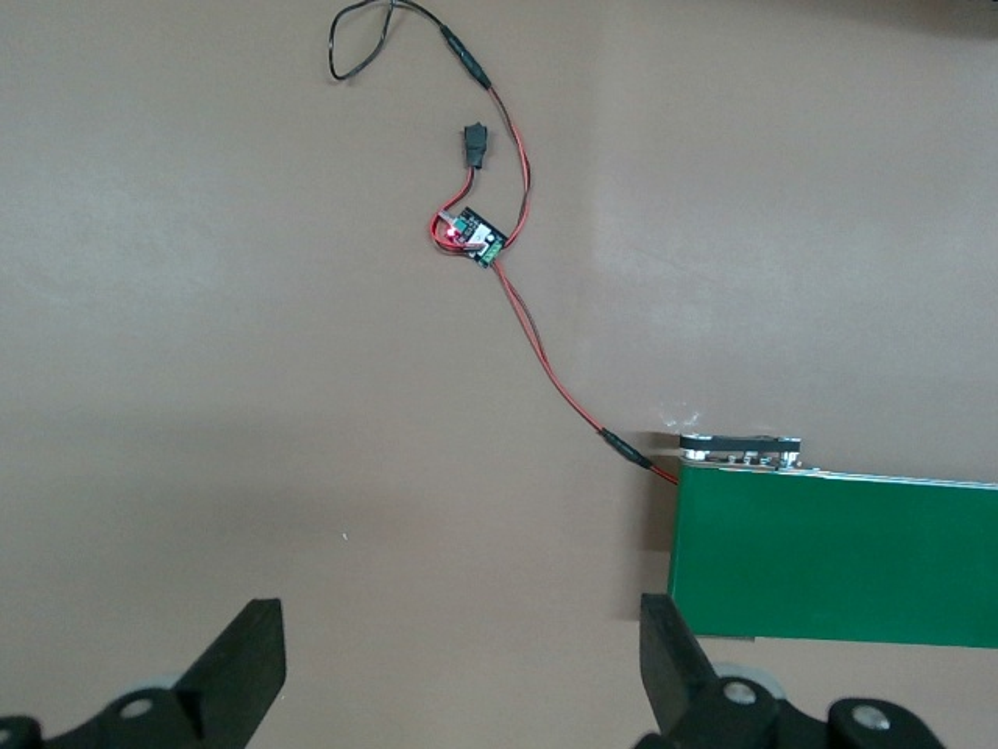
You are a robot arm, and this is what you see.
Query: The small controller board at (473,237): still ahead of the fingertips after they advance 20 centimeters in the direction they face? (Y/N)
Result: Y
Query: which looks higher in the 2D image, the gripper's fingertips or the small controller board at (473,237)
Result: the small controller board at (473,237)
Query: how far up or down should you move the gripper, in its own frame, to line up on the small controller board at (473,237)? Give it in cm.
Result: up by 15.9
